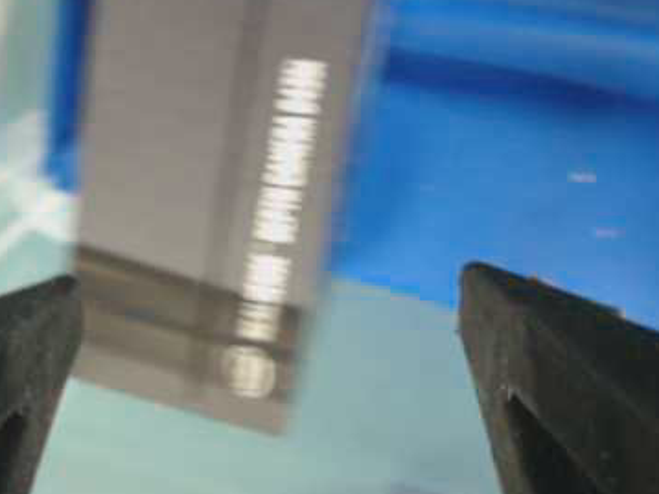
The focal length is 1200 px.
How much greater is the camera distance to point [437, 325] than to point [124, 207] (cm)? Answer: 10.7
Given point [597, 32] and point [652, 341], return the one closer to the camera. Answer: point [652, 341]
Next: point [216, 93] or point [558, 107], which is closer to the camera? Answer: point [216, 93]
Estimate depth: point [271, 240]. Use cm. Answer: 24.1
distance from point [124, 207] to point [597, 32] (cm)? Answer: 13.1
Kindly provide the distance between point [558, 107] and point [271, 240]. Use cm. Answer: 10.5
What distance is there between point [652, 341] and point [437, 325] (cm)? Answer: 22.9
